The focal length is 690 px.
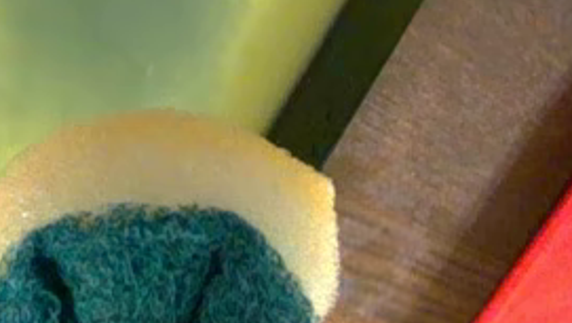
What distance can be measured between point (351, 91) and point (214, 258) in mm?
150

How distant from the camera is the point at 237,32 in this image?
9.31 inches

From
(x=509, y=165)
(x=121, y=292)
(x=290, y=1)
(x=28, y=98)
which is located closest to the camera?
(x=121, y=292)

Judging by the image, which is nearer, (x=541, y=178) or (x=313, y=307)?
(x=313, y=307)

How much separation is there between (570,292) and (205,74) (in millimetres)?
172

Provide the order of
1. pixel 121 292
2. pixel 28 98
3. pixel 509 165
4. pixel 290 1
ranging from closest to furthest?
pixel 121 292
pixel 28 98
pixel 290 1
pixel 509 165

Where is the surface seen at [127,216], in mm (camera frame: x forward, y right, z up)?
(73, -17, -6)

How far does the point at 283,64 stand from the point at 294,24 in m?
0.014

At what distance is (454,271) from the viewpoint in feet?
0.937

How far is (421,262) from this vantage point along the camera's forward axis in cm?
28.0

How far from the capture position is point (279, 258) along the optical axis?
79 mm

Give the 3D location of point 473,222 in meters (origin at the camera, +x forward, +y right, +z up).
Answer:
(0.284, 0.069, -0.023)

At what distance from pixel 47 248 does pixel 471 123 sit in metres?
0.226

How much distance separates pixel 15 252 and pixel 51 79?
0.531 ft

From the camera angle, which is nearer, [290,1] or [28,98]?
[28,98]

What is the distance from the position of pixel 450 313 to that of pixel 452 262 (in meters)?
0.021

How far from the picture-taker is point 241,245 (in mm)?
77

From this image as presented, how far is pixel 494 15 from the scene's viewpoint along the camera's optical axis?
27.0 centimetres

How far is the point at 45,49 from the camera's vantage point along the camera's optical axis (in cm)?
21.6

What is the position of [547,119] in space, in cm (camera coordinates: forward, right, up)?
(28.5, 9.7, 1.7)

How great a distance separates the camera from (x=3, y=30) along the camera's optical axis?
21.1cm

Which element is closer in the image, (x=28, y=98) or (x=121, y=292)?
(x=121, y=292)

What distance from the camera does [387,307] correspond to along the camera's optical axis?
0.279 m
